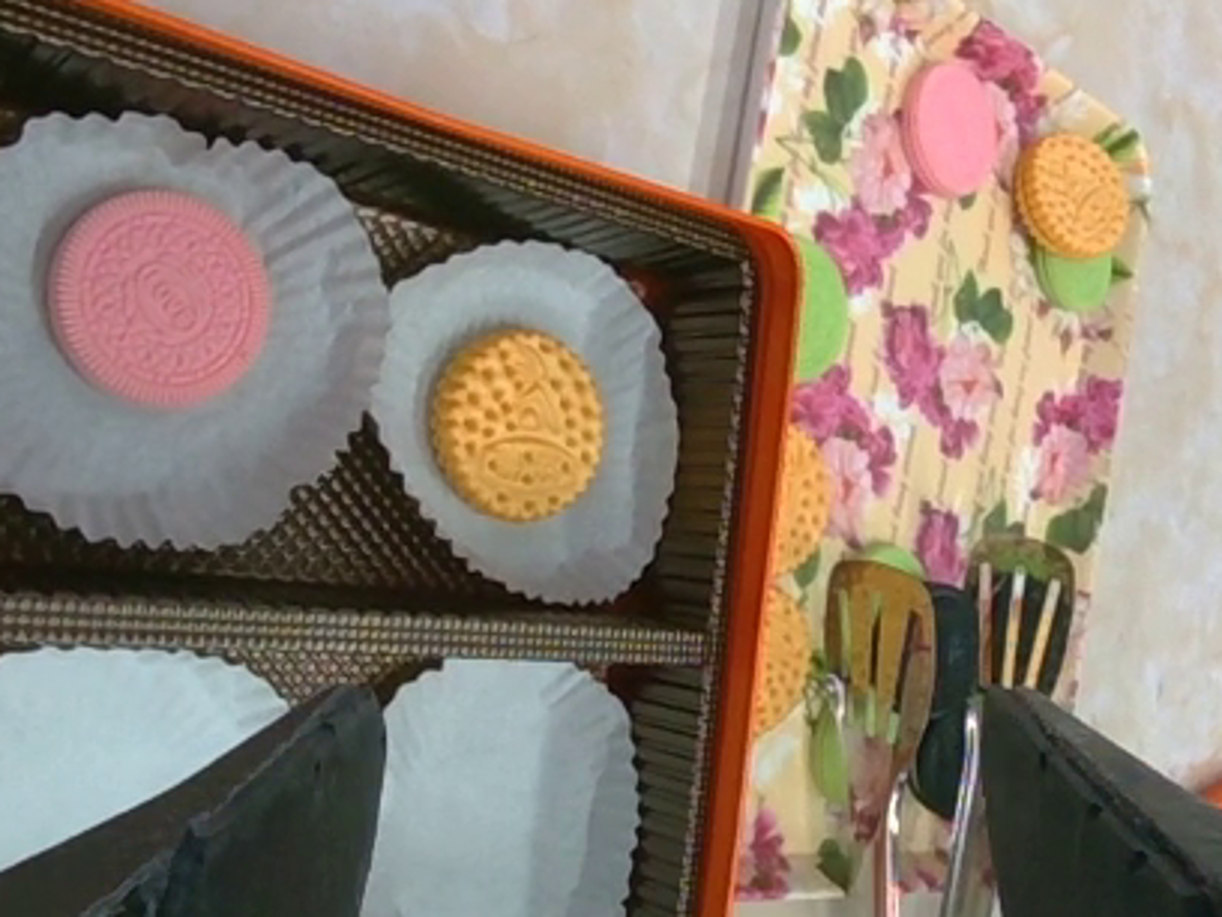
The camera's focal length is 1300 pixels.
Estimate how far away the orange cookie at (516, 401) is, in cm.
32.5
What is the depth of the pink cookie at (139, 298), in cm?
25.5
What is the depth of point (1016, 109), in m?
0.475
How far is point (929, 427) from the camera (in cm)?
45.2
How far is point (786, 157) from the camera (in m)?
0.398
